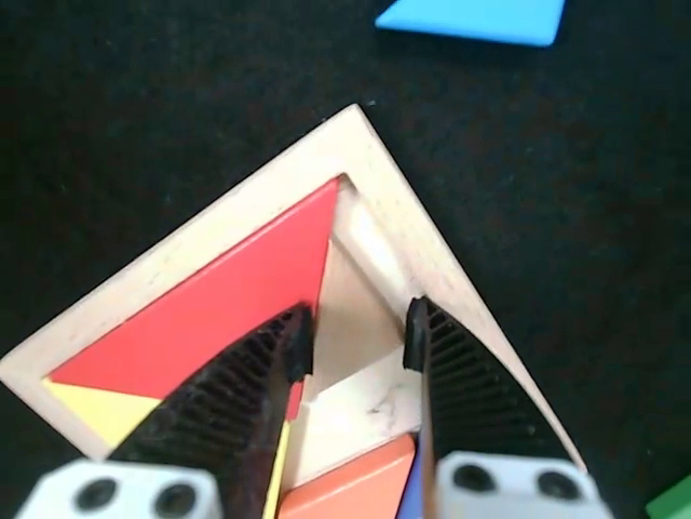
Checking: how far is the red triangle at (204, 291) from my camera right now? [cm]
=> 12.3 centimeters.
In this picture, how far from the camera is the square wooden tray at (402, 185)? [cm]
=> 11.3 centimeters.
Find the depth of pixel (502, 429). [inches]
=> 3.4 inches.
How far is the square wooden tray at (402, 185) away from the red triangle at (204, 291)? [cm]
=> 5.5 centimeters.
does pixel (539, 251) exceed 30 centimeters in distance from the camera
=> Nope.
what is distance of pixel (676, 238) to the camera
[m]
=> 0.121 meters.
